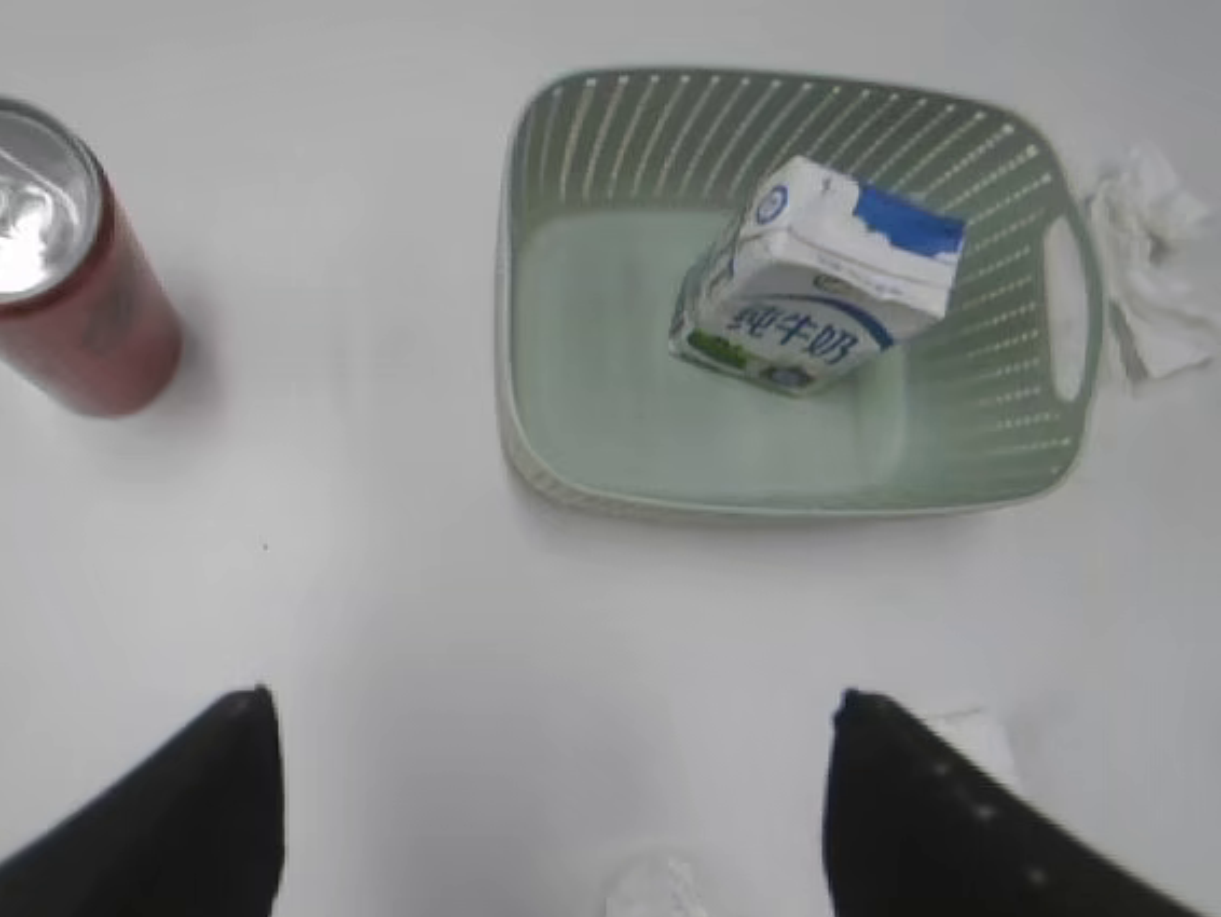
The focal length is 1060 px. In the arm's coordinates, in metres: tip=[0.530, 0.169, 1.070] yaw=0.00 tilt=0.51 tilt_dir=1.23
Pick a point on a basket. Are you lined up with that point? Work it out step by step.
Basket: at (574, 238)
Where the gripper would land: (401, 658)
Offset right in the image ≈ 0.070 m
Offset up in the image ≈ 0.181 m
Image right, in the arm's axes = (cos(yaw), sin(yaw)) = (cos(0.00), sin(0.00)) = (1.000, 0.000)
Image up, in the arm's axes = (-sin(yaw), cos(yaw)) = (0.000, 1.000)
Move = offset right * image right + offset up * image up = 0.070 * (1.000, 0.000) + 0.181 * (0.000, 1.000) = (0.070, 0.181) m
Target = tip + move = (0.530, 0.169) + (0.070, 0.181) = (0.600, 0.350) m
Length of the move = sqrt(0.070^2 + 0.181^2) = 0.194 m
Lined up (within 0.02 m)? 0.194 >= 0.02, so no
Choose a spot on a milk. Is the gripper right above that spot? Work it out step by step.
Milk: at (812, 283)
Where the gripper would land: (401, 658)
Offset right in the image ≈ 0.132 m
Offset up in the image ≈ 0.132 m
Image right, in the arm's axes = (cos(yaw), sin(yaw)) = (cos(0.00), sin(0.00)) = (1.000, 0.000)
Image up, in the arm's axes = (-sin(yaw), cos(yaw)) = (0.000, 1.000)
Move = offset right * image right + offset up * image up = 0.132 * (1.000, 0.000) + 0.132 * (0.000, 1.000) = (0.132, 0.132) m
Target = tip + move = (0.530, 0.169) + (0.132, 0.132) = (0.662, 0.301) m
Length of the move = sqrt(0.132^2 + 0.132^2) = 0.187 m
Lined up (within 0.02 m)? 0.187 >= 0.02, so no
